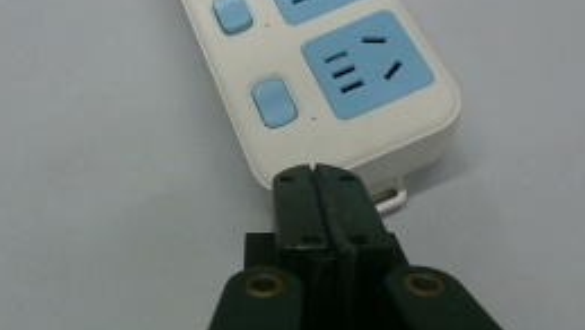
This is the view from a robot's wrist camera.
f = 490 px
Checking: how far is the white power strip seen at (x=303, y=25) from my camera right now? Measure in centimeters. Its depth is about 17.3 centimeters.
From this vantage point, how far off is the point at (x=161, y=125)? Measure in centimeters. Close to 19.9 centimeters.
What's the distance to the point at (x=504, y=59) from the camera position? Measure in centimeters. Somewhere near 19.1 centimeters.
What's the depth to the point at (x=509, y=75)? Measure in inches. Approximately 7.4 inches.
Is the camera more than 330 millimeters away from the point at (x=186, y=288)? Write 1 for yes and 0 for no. 0
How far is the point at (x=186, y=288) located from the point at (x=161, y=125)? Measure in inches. Estimated: 2.7 inches.
